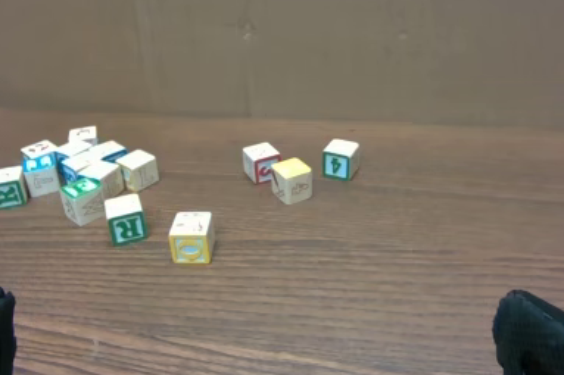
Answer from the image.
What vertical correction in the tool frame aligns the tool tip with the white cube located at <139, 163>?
The up/down move of the end effector in its own frame that lines it up with the white cube located at <139, 163> is 153 mm down.

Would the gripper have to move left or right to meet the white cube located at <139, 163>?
From the hand's current position, the white cube located at <139, 163> is to the left.

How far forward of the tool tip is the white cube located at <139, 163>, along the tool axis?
Projected onto the approach axis, the distance from the fingertips to the white cube located at <139, 163> comes to 354 mm.

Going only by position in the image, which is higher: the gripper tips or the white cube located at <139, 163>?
In the image, the white cube located at <139, 163> appears higher than the gripper tips.

